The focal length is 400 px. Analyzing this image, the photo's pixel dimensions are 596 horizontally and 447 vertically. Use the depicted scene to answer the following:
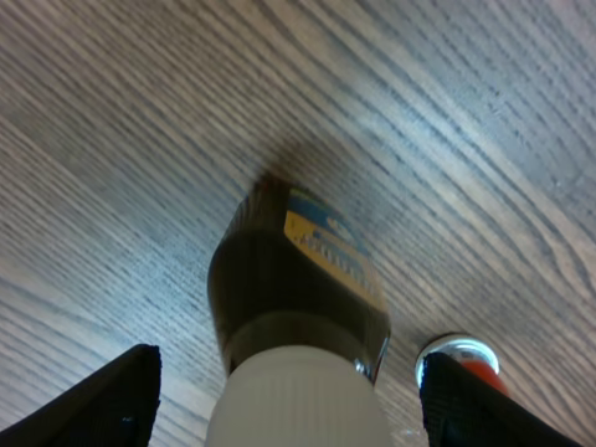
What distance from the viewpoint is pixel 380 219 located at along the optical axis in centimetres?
15.6

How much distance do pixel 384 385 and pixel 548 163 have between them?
11.4 cm

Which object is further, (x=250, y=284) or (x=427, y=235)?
(x=427, y=235)

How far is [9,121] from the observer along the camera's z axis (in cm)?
14.7

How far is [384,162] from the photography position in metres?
0.149

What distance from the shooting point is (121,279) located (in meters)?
0.167

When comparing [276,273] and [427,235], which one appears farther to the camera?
[427,235]

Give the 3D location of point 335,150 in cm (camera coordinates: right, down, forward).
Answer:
(1.4, -2.7, 14.8)

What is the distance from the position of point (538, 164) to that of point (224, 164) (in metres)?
0.116

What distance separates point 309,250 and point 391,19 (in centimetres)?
8.7

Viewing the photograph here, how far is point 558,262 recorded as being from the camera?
0.161 m

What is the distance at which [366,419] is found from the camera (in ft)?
0.198

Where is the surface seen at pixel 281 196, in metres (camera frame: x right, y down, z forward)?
(-0.006, -0.009, 0.132)

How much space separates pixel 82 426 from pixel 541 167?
0.524 feet

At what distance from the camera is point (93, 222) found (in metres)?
0.159

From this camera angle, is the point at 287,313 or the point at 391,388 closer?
the point at 287,313

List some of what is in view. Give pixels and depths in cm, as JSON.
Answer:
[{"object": "dark brown bottle", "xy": [294, 292], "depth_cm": 8.3}]

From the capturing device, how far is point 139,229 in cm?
15.9
